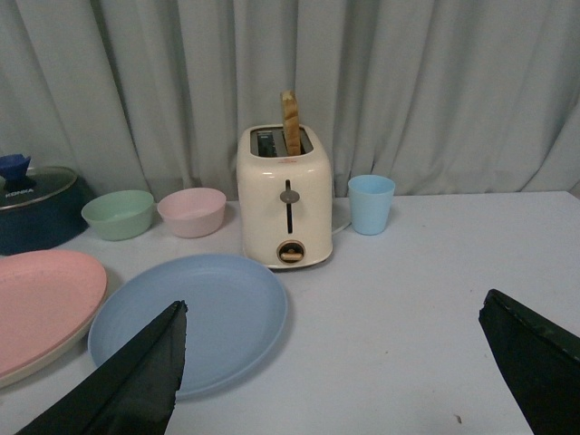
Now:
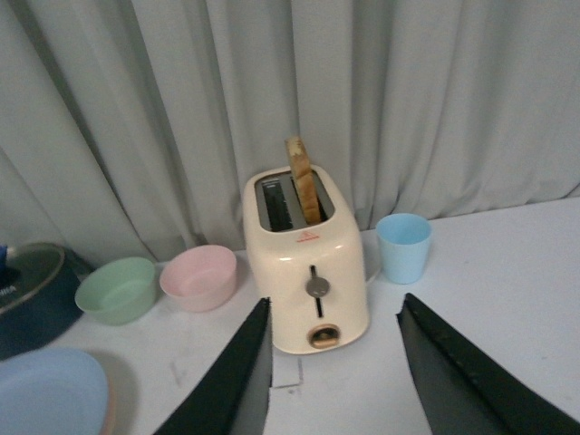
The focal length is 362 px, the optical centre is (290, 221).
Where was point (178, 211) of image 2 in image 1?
[183, 152]
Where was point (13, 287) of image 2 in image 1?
[30, 189]
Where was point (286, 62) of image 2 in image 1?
[290, 31]
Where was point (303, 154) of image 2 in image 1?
[293, 100]
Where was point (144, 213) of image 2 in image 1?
[153, 149]
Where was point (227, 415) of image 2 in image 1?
on the gripper
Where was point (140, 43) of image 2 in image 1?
out of view
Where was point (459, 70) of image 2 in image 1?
[429, 57]
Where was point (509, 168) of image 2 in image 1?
[469, 152]
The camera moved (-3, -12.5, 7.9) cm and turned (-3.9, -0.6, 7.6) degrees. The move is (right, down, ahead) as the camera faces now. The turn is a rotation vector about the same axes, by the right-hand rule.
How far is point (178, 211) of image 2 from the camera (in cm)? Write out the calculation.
In image 1: (183, 152)
Lens distortion: small
Corrected for the turn = (183, 152) rotated by (3.9, 0.6, -7.6) degrees = (176, 141)
Disparity in y = 141 − 211 = -70 px
Pixels from centre = 141 − 221 = -80 px
Depth = (focal length × move down − pixels from centre × move ahead) / disparity = (362 × (-12.5) − (-80) × 7.9) / (-70) = (-4525 − (-632)) / (-70) = -3893 / (-70) = 55.6 cm
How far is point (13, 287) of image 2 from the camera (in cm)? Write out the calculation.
In image 1: (30, 189)
Lens distortion: small
Corrected for the turn = (30, 189) rotated by (3.9, 0.6, -7.6) degrees = (31, 199)
Disparity in y = 199 − 287 = -88 px
Pixels from centre = 199 − 221 = -22 px
Depth = (focal length × move down − pixels from centre × move ahead) / disparity = (362 × (-12.5) − (-22) × 7.9) / (-88) = (-4525 − (-173.8)) / (-88) = -4351.2 / (-88) = 49.4 cm
